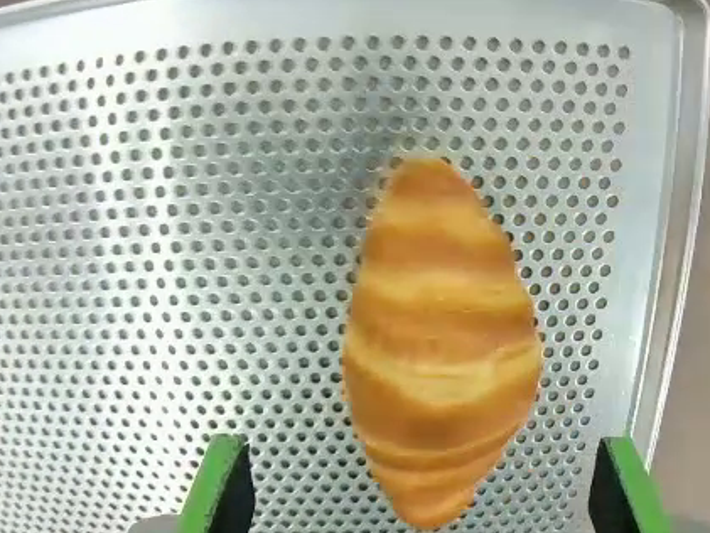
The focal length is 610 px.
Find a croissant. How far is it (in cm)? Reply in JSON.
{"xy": [441, 355], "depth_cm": 18.6}
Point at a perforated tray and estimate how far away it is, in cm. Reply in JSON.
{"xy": [129, 172], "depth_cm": 20.6}
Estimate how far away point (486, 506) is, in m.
0.269
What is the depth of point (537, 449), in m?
0.260
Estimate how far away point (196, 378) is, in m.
0.235
